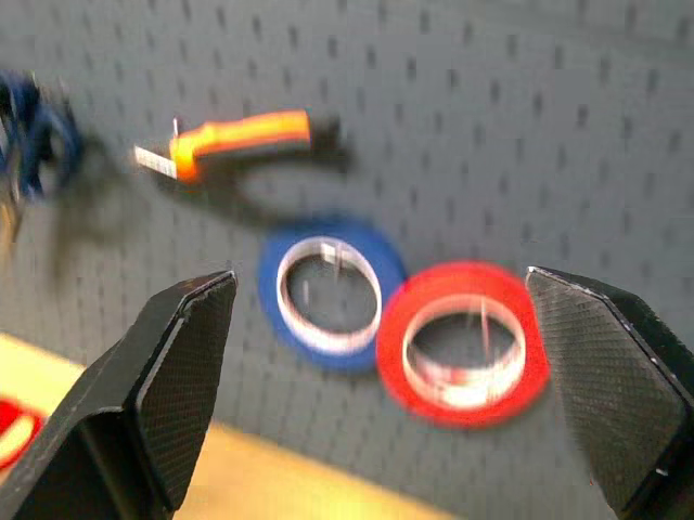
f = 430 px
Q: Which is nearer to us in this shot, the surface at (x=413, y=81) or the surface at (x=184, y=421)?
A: surface at (x=184, y=421)
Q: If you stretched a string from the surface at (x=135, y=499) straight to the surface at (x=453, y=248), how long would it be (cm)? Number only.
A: 21.9
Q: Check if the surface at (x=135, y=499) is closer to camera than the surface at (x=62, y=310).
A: Yes
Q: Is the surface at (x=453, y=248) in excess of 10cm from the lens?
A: Yes
